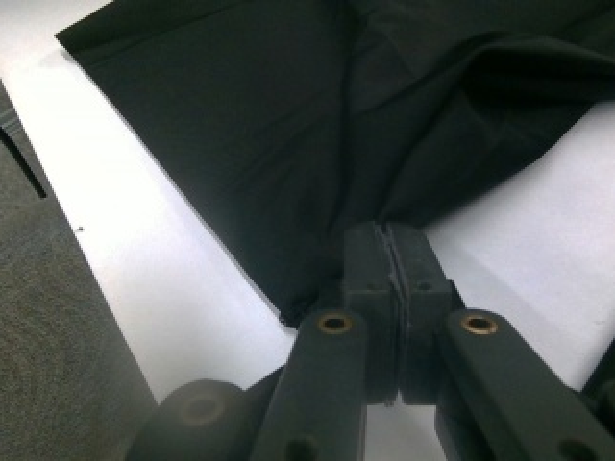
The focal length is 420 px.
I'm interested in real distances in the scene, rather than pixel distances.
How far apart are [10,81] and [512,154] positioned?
192 millimetres

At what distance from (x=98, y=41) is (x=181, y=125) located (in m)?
0.07

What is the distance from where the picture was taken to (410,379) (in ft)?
0.24

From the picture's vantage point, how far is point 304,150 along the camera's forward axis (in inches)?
4.95

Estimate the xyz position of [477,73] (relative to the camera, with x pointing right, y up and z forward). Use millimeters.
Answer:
(54, 49, 127)

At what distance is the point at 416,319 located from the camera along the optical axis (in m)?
0.07

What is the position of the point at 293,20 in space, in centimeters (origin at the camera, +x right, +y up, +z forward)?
(-0.6, 8.5, 16.9)

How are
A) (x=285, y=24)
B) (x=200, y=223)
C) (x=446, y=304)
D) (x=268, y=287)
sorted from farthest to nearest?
(x=285, y=24) > (x=200, y=223) > (x=268, y=287) > (x=446, y=304)

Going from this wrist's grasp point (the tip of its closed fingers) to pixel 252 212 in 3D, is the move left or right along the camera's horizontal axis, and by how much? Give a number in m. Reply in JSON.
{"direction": "left", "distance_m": 0.033}

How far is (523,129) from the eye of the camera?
119 millimetres

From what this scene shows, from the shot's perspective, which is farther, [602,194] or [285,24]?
[285,24]

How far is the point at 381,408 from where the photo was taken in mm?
101

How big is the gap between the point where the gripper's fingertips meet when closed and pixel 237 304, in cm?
4.3

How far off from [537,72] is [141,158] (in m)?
0.13

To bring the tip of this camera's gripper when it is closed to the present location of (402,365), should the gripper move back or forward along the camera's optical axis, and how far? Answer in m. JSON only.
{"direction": "back", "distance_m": 0.036}

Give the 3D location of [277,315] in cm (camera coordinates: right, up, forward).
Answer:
(-0.7, -2.1, 10.6)

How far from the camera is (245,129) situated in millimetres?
138

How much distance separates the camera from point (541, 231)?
11.7 centimetres

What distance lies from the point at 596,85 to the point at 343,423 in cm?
13.3

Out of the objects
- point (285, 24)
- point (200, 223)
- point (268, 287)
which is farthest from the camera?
point (285, 24)

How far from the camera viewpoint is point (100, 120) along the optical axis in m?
0.16

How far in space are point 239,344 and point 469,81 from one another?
0.11 metres

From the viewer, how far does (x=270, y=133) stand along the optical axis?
0.13m

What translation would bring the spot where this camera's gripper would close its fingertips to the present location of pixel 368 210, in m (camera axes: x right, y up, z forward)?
(-0.003, 0.012, -0.005)

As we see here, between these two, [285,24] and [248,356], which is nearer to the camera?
[248,356]

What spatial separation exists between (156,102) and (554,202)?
0.459ft

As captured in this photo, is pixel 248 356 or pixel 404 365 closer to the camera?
pixel 404 365
